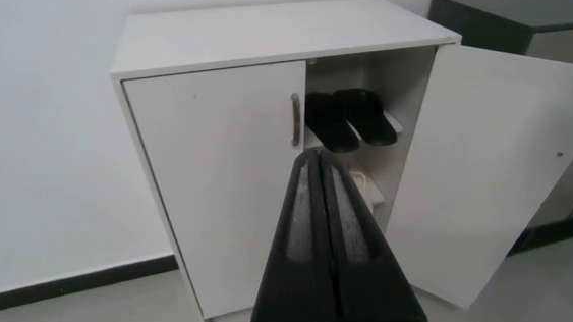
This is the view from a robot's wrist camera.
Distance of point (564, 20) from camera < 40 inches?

yes

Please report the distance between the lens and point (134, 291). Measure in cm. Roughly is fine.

Depth: 91 centimetres.

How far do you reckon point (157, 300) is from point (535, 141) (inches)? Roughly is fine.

My estimate is 36 inches.

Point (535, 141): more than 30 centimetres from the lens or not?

yes

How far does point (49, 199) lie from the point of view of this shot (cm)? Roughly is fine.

Maybe 73 centimetres.

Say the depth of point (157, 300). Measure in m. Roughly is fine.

Roughly 0.90 metres from the viewpoint.

